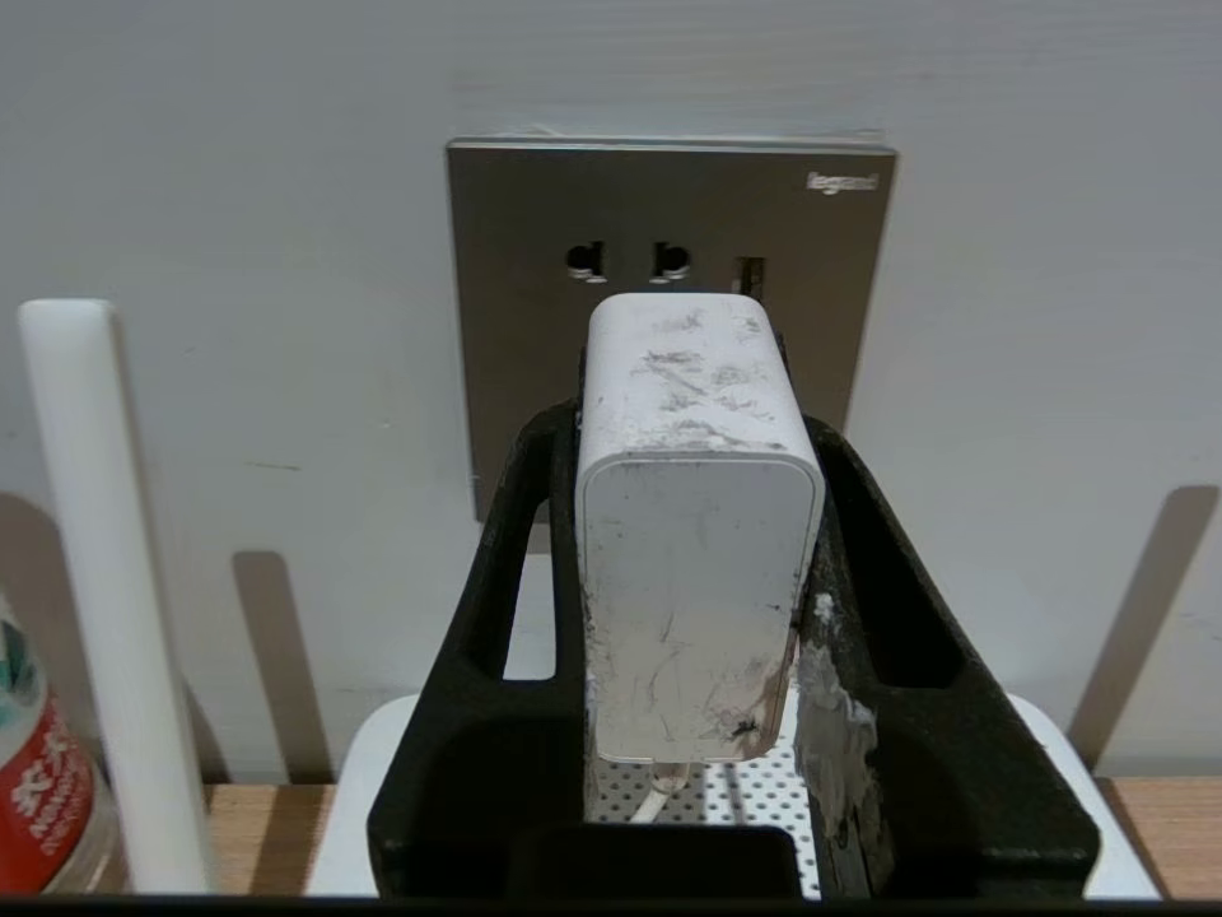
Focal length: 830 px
How wide does the adapter measure, in centimetres? Number only.
=> 2.9
What is the depth value of the adapter, in centimetres? Number only.
=> 9.9
Sanity check: how long is the adapter really, in centimetres? Number only.
=> 6.9
Tell me the distance between the camera and the grey wall socket. In centimetres, please. Number only.
=> 16.7
